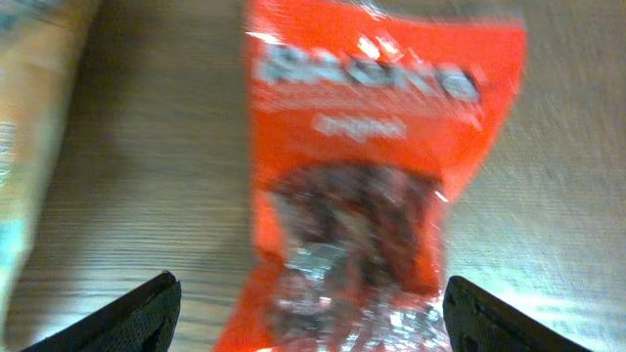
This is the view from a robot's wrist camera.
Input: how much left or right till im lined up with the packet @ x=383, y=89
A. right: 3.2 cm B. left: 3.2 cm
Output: A
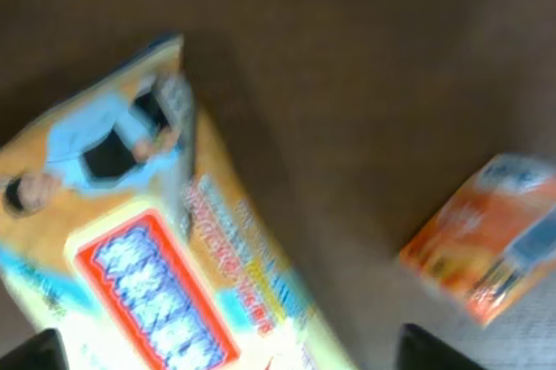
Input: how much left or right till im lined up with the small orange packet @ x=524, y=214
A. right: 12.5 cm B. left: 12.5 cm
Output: A
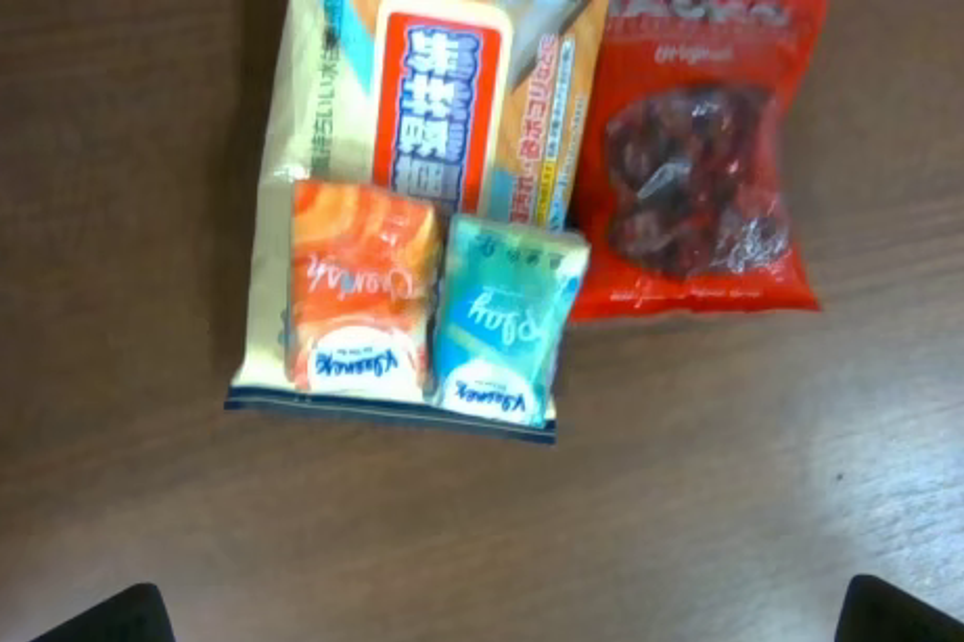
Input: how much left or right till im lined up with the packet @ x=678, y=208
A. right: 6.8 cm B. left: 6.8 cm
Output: A
